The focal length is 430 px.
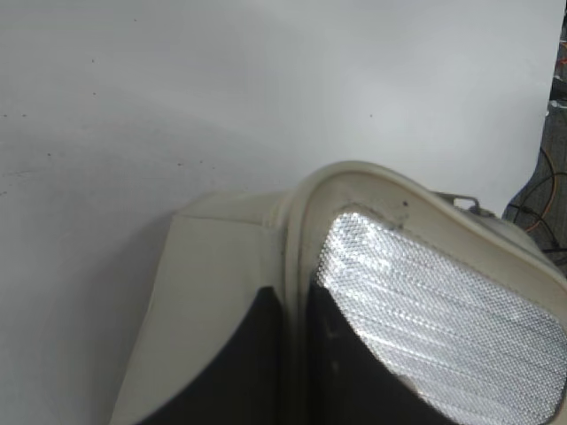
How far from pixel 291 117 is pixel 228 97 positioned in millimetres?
45

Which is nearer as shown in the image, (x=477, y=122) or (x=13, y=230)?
(x=13, y=230)

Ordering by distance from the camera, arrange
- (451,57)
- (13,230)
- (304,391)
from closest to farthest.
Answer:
(304,391), (13,230), (451,57)

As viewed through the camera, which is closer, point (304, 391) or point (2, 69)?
point (304, 391)

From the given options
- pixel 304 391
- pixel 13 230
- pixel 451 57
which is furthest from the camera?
pixel 451 57

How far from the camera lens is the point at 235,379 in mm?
75

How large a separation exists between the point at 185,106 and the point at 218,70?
3.2 centimetres

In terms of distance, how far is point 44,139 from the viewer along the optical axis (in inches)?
9.65

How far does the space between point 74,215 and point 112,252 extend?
3.0 cm

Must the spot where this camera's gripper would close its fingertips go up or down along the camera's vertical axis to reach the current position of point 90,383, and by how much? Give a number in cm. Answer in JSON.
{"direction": "down", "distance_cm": 7.1}

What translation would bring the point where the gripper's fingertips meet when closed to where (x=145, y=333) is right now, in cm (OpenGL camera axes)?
(-8.1, -4.3, -12.6)

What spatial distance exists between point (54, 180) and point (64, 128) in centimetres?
3.0

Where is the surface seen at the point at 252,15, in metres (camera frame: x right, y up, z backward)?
(-0.023, 0.122, -0.290)

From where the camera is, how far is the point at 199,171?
27.4cm

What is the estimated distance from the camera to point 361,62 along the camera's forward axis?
321 millimetres

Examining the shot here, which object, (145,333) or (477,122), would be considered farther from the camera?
(477,122)

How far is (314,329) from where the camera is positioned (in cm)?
9.4

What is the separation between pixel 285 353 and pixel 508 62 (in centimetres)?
36.3

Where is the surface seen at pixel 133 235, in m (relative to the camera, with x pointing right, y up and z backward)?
(-0.091, -0.021, -0.259)

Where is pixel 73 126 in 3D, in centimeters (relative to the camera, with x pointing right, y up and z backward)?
(-12.1, 4.2, -25.0)

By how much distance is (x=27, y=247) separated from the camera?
240mm

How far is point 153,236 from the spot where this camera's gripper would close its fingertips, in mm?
165

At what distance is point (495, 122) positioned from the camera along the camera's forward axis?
1.206 ft

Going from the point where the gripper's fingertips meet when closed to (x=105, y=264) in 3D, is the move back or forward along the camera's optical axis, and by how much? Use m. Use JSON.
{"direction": "forward", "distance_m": 0.132}

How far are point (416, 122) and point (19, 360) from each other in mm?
302

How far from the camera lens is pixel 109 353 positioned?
25.1 cm

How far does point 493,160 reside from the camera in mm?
365
